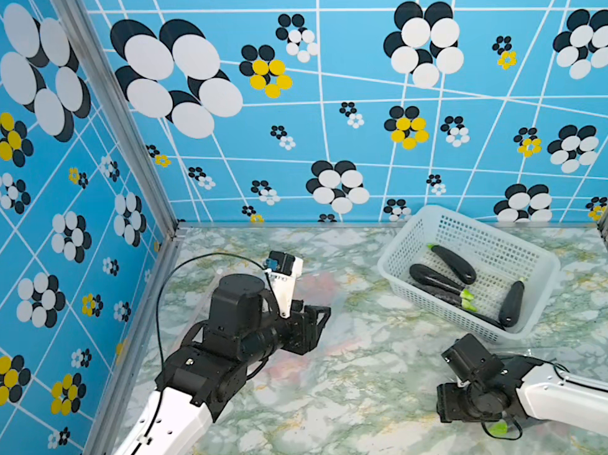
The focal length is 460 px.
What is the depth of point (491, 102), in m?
1.011
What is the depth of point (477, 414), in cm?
77.5
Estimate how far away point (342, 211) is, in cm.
124.3
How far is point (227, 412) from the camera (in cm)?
91.3
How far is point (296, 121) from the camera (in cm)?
105.0
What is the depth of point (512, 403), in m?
0.642
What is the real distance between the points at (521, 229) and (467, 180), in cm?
20.5
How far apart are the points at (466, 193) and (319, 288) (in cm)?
46.1
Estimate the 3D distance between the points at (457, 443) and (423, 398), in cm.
10.6
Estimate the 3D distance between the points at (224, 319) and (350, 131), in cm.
64.6
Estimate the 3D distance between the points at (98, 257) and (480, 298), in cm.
84.2
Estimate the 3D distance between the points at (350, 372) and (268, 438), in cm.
20.7
